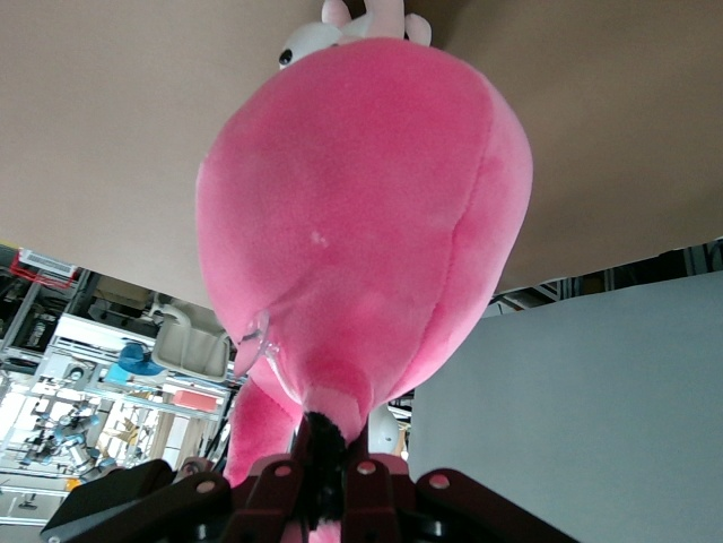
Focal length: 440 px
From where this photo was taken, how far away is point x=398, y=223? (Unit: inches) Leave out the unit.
5.8
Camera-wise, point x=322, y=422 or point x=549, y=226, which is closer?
point x=322, y=422
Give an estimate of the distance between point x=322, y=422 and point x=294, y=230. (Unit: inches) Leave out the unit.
2.5
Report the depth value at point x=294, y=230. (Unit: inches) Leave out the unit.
5.9
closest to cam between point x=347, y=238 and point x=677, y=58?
point x=347, y=238
